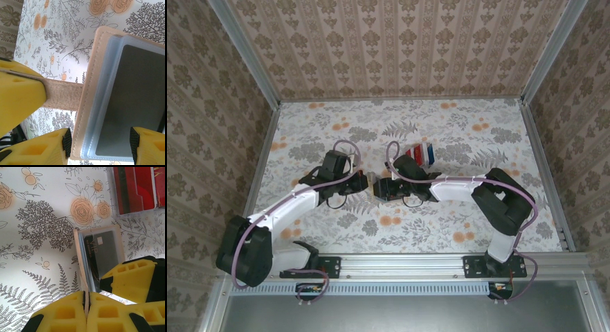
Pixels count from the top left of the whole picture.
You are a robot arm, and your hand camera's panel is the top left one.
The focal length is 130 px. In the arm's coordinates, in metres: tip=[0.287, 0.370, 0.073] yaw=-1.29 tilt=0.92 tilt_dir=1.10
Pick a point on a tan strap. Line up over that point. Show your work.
Tan strap: pixel (62, 96)
Going straight down, the gripper lands at: (104, 132)
Error right in the picture ≈ -0.015 m
Error up in the picture ≈ 0.026 m
Picture right, in the arm's axes = (cos(yaw), sin(yaw)) = (cos(-1.29), sin(-1.29)) = (0.277, -0.961)
Picture up, in the arm's axes = (-sin(yaw), cos(yaw)) = (0.961, 0.277)
Move = error right * picture right + error up * picture up = -0.015 * (0.277, -0.961) + 0.026 * (0.961, 0.277) = (0.021, 0.022) m
New position = tip + move = (0.287, 0.370) + (0.021, 0.022) = (0.308, 0.392) m
Distance to move = sqrt(0.021^2 + 0.022^2) = 0.030 m
Lined up before moving (within 0.02 m)? 0.030 >= 0.02, so no
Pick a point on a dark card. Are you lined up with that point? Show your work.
Dark card: pixel (143, 103)
Going straight down, the gripper lands at: (104, 132)
Error right in the picture ≈ 0.020 m
Error up in the picture ≈ 0.020 m
Picture right, in the arm's axes = (cos(yaw), sin(yaw)) = (cos(-1.29), sin(-1.29)) = (0.277, -0.961)
Picture up, in the arm's axes = (-sin(yaw), cos(yaw)) = (0.961, 0.277)
Move = error right * picture right + error up * picture up = 0.020 * (0.277, -0.961) + 0.020 * (0.961, 0.277) = (0.025, -0.014) m
New position = tip + move = (0.287, 0.370) + (0.025, -0.014) = (0.312, 0.356) m
Distance to move = sqrt(0.025^2 + (-0.014)^2) = 0.029 m
Lined up (within 0.02 m)? 0.029 >= 0.02, so no
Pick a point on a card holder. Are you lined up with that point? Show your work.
Card holder: pixel (105, 103)
Going straight down, the gripper lands at: (104, 132)
Error right in the picture ≈ 0.006 m
Error up in the picture ≈ 0.020 m
Picture right, in the arm's axes = (cos(yaw), sin(yaw)) = (cos(-1.29), sin(-1.29)) = (0.277, -0.961)
Picture up, in the arm's axes = (-sin(yaw), cos(yaw)) = (0.961, 0.277)
Move = error right * picture right + error up * picture up = 0.006 * (0.277, -0.961) + 0.020 * (0.961, 0.277) = (0.021, 0.000) m
New position = tip + move = (0.287, 0.370) + (0.021, 0.000) = (0.308, 0.370) m
Distance to move = sqrt(0.021^2 + 0.000^2) = 0.021 m
Lined up (within 0.02 m)? 0.021 >= 0.02, so no
